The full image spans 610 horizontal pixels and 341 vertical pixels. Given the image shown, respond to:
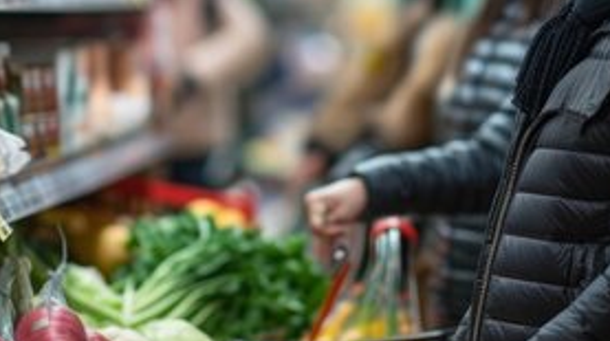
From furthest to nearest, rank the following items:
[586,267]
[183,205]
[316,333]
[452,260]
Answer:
[183,205]
[452,260]
[316,333]
[586,267]

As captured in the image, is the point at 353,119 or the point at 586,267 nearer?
the point at 586,267

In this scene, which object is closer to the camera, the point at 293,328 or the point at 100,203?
the point at 293,328

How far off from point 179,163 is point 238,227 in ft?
8.50

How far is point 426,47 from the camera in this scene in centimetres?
685

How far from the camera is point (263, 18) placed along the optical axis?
950cm

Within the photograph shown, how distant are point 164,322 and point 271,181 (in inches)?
265

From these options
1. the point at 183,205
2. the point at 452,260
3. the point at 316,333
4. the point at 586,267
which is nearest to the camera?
the point at 586,267

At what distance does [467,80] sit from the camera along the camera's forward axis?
565 cm

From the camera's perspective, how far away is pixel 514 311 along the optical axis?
3820mm

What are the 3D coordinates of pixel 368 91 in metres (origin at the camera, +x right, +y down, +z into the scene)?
(0.26, -0.32, 7.67)

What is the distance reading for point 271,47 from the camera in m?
10.4

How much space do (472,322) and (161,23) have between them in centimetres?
354

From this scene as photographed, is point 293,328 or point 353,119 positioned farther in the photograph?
point 353,119

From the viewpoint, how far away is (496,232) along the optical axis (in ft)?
12.8

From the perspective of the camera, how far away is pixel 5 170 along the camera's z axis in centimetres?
434

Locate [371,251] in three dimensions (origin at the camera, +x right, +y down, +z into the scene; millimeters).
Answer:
(194, 239, 5591)

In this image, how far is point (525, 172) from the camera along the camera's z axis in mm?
3819

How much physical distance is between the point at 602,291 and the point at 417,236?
242 cm

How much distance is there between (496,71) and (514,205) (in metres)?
1.68

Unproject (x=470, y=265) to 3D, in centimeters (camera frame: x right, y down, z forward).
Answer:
(48, 28, 554)

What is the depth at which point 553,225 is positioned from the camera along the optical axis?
3.73 meters

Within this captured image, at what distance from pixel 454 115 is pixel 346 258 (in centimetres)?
92
